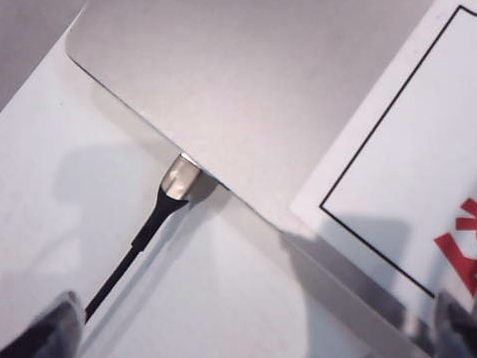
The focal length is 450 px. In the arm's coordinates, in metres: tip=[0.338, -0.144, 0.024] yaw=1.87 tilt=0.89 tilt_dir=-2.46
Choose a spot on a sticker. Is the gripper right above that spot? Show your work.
Sticker: pixel (447, 170)
Where the gripper would land: (351, 298)
Error right in the image ≈ 0.036 m
Error up in the image ≈ 0.038 m
Image right, in the arm's axes = (cos(yaw), sin(yaw)) = (cos(1.87), sin(1.87)) = (-0.295, 0.956)
Image up, in the arm's axes = (-sin(yaw), cos(yaw)) = (-0.956, -0.295)
Move = error right × image right + error up × image up = 0.036 × (-0.295, 0.956) + 0.038 × (-0.956, -0.295) = (-0.047, 0.023) m
New position = tip + move = (0.338, -0.144) + (-0.047, 0.023) = (0.291, -0.121) m
Distance to move = √((-0.047)² + 0.023²) = 0.052 m
Lined up (within 0.02 m)? 0.052 ≥ 0.02, so no
